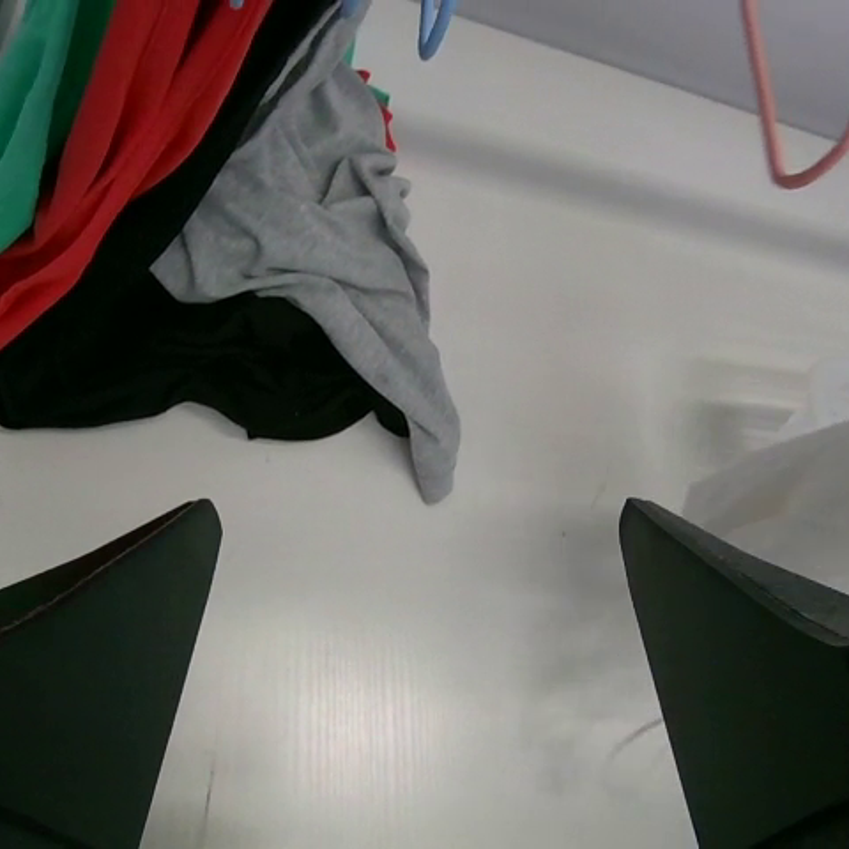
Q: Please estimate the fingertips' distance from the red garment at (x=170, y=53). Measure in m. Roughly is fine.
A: ~0.18 m
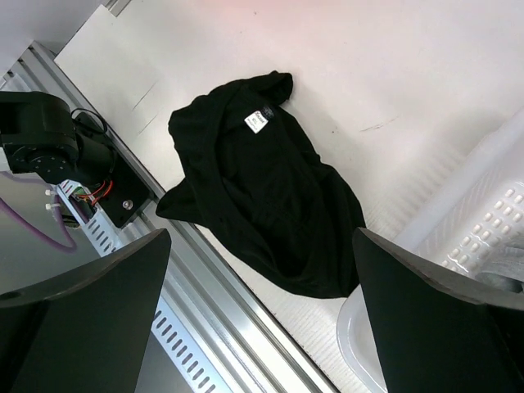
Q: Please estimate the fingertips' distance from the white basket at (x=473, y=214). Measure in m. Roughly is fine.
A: ~0.27 m
